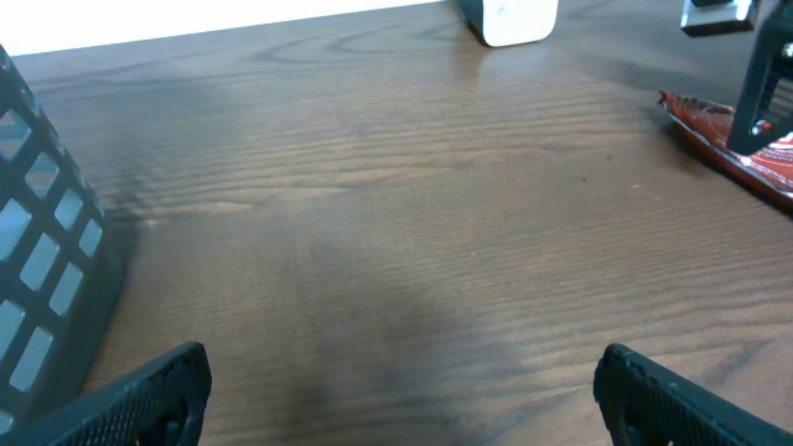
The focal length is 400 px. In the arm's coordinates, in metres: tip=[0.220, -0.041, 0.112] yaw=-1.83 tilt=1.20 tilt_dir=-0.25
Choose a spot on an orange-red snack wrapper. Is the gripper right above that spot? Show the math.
Orange-red snack wrapper: pixel (761, 171)
Going straight down, the gripper lands: below the picture
Offset right in the picture ≈ 0.259 m
Offset up in the picture ≈ 0.183 m
Picture right, in the arm's axes = (cos(yaw), sin(yaw)) = (cos(-1.83), sin(-1.83)) = (-0.256, -0.967)
Picture up, in the arm's axes = (-sin(yaw), cos(yaw)) = (0.967, -0.256)
Move = offset right · picture right + offset up · picture up = 0.259 · (-0.256, -0.967) + 0.183 · (0.967, -0.256) = (0.111, -0.297) m
Goal = tip + move = (0.220, -0.041) + (0.111, -0.297) = (0.331, -0.338) m
Distance to move = √(0.111² + (-0.297)²) = 0.317 m
Lined up (within 0.02 m)? 0.317 ≥ 0.02, so no
